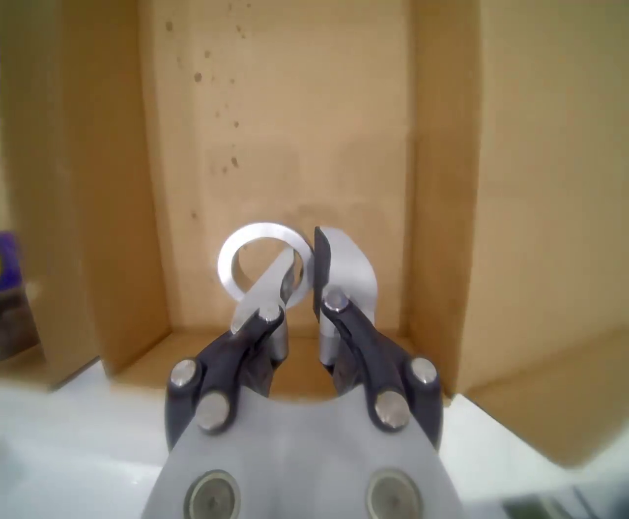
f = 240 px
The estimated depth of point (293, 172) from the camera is 6.8 inches.
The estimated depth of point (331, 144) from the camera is 6.6 inches.
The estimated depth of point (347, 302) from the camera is 3.5 inches.
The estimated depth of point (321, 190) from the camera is 6.9 inches.
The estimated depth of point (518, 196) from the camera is 4.2 inches.
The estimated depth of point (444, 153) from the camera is 5.0 inches.
